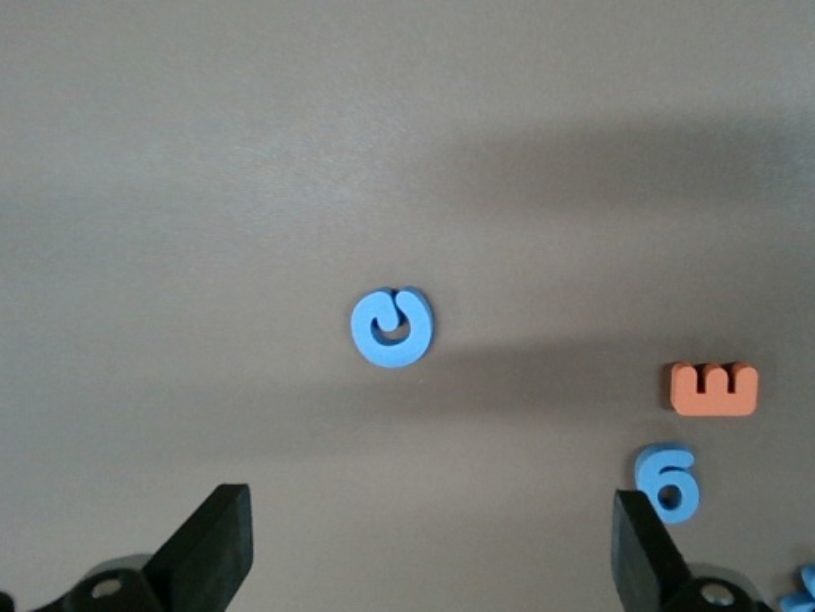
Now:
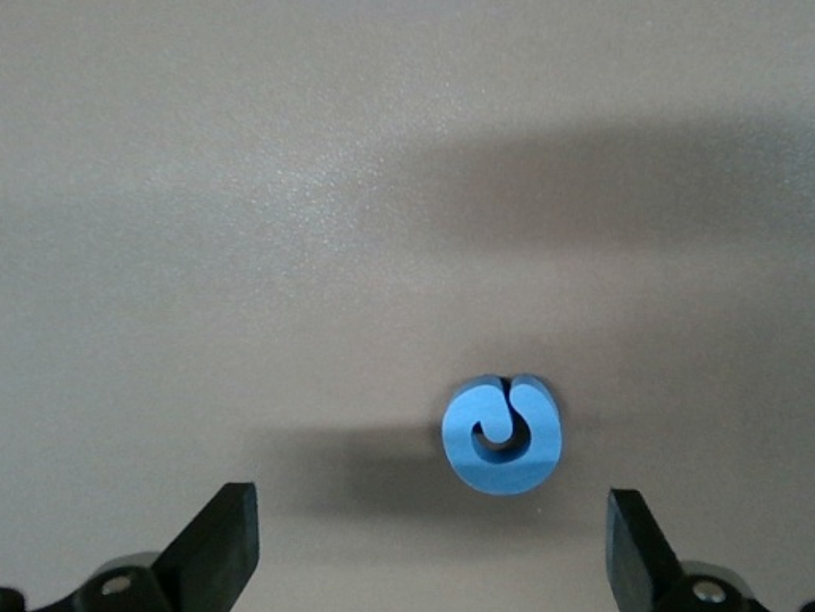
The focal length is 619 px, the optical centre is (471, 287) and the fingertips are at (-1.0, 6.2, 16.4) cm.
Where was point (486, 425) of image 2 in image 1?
[380, 319]
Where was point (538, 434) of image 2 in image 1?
[415, 325]
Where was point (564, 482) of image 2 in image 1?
[436, 360]
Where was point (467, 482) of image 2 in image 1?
[367, 358]
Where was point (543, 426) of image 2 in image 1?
[418, 320]
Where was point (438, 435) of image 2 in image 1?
[348, 327]
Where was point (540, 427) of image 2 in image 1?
[416, 321]
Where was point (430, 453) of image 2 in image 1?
[343, 340]
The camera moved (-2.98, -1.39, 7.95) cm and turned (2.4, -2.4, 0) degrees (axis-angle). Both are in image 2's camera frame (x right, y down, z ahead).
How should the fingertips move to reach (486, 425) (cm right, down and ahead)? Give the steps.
In image 1: (380, 319)
Lens distortion: small
Without the rotation = (380, 319) rotated by (-2.4, 2.4, 0) degrees = (406, 345)
Shift in x = 406 - 486 = -80 px
Pixels from centre = 406 - 471 = -65 px
Depth = (focal length · move right - pixels from centre · move ahead) / shift = (619 · (-2.98) - (-65) · 7.95) / (-80) = (-1844.62 - (-516.75)) / (-80) = -1327.87 / (-80) = 16.6 cm
Right of the camera = (x - centre x) · depth / focal length = (486 - 471) · 16.6 / 619 = 0.4 cm
Down from the camera = (y - centre y) · depth / focal length = (425 - 287) · 16.6 / 619 = 3.7 cm
Offset = (right, down, depth) - fingertips = (0.4, 3.7, 16.6) - (-1.0, 6.2, 16.4) = (1.4, -2.5, 0.2) cm
Would the fingertips close on that exact spot? no
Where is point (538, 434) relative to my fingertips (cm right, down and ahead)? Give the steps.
In image 1: (415, 325)
Lens distortion: small
Without the rotation = (415, 325) rotated by (-2.4, 2.4, 0) degrees = (441, 351)
Shift in x = 441 - 538 = -97 px
Pixels from centre = 441 - 471 = -30 px
Depth = (focal length · move right - pixels from centre · move ahead) / shift = (619 · (-2.98) - (-30) · 7.95) / (-97) = (-1844.62 - (-238.5)) / (-97) = -1606.12 / (-97) = 16.6 cm
Right of the camera = (x - centre x) · depth / focal length = (538 - 471) · 16.6 / 619 = 1.8 cm
Down from the camera = (y - centre y) · depth / focal length = (434 - 287) · 16.6 / 619 = 3.9 cm
Offset = (right, down, depth) - fingertips = (1.8, 3.9, 16.6) - (-1.0, 6.2, 16.4) = (2.8, -2.3, 0.2) cm
Would the fingertips close on that exact spot? no
